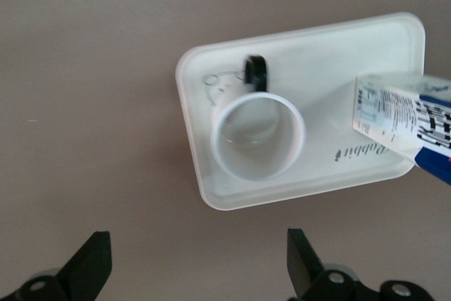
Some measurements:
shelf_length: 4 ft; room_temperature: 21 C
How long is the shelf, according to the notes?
4 ft

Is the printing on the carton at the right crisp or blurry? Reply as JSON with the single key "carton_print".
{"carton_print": "blurry"}

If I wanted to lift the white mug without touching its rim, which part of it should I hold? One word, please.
Handle

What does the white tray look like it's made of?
It looks like it's made of smooth plastic.

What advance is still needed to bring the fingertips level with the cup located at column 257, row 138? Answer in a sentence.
Measured along the approach axis, the fingertips are short of the cup located at column 257, row 138 by 233 millimetres.

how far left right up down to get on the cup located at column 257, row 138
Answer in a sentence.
Along its own axes, the gripper should go toward the cup located at column 257, row 138 by 60 millimetres right and 22 millimetres up.

